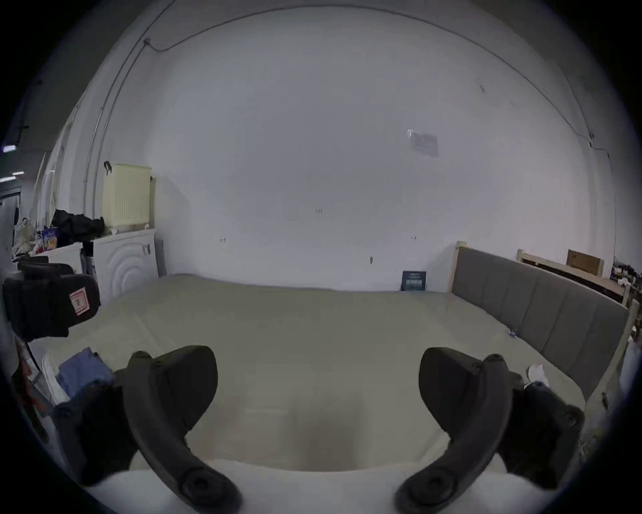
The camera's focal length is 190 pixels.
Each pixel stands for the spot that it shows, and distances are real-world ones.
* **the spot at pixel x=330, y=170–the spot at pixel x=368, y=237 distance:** 46.2 cm
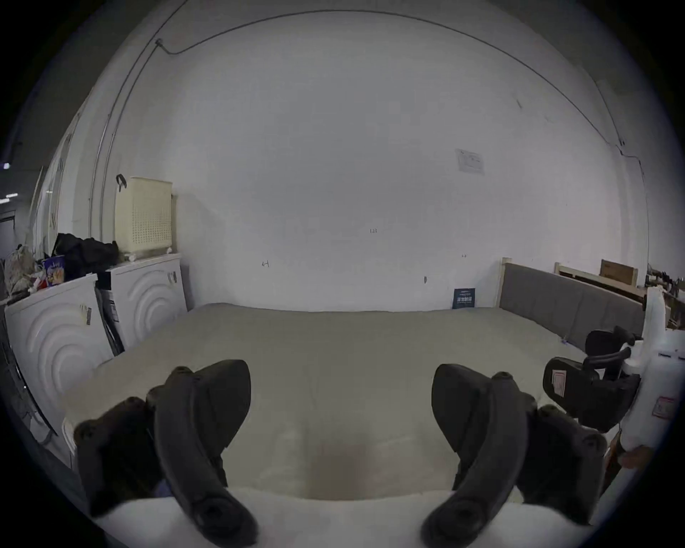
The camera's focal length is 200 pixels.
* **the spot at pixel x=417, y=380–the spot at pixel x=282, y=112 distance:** 155.3 cm
